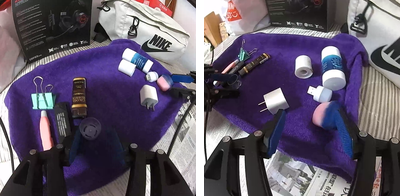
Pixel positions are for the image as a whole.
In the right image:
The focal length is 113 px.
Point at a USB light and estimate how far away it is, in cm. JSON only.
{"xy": [321, 93], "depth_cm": 15.4}
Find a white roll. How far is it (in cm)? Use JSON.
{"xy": [303, 66], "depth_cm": 18.0}
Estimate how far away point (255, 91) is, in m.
0.189
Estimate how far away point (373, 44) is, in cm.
17.1
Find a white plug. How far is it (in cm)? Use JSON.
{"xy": [276, 98], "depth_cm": 15.0}
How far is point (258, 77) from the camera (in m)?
0.209
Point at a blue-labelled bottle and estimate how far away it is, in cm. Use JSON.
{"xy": [333, 68], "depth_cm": 16.3}
